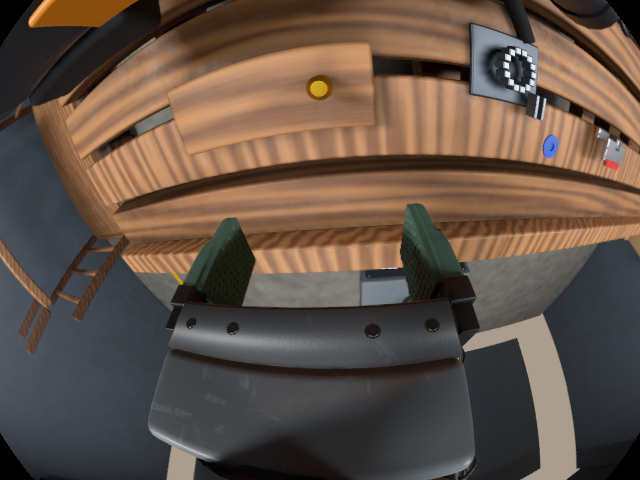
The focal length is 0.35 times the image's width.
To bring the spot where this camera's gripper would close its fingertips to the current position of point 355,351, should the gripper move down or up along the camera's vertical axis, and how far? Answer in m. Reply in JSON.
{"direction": "down", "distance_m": 0.033}

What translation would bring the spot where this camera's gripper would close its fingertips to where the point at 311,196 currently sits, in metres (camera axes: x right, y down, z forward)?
(-0.017, -0.080, 0.293)

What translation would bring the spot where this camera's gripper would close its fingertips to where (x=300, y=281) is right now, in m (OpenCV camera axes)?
(-0.186, 0.396, 1.972)

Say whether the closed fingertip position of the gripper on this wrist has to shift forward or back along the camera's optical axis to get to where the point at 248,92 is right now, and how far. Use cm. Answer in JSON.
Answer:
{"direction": "forward", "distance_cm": 11.2}

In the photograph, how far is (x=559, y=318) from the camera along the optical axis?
221.6 centimetres

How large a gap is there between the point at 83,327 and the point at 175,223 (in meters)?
2.671

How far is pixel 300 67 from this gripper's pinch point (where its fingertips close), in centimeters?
23.0

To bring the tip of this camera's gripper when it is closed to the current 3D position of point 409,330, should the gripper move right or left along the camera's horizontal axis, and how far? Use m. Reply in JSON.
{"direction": "right", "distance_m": 0.024}

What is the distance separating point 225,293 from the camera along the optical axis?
107mm

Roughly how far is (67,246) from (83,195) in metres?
0.957

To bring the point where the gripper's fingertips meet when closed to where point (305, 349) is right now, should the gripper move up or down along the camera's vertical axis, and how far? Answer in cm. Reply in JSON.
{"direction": "down", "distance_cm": 3.3}

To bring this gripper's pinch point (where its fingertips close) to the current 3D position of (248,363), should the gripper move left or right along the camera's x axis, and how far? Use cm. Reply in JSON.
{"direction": "left", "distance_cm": 2.2}

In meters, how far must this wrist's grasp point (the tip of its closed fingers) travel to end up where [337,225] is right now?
0.341

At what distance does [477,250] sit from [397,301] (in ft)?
0.875

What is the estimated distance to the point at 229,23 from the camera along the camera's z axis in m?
0.206

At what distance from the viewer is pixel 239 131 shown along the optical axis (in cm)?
28.2

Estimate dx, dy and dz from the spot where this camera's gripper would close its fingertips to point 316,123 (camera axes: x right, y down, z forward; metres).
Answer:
(-0.006, -0.153, 0.142)

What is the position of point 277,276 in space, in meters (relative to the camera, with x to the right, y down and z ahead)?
(-0.400, 0.343, 2.074)

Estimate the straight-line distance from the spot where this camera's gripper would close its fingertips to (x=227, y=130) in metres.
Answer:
0.255

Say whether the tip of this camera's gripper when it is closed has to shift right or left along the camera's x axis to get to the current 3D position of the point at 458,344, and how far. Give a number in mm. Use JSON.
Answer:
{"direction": "right", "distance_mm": 38}
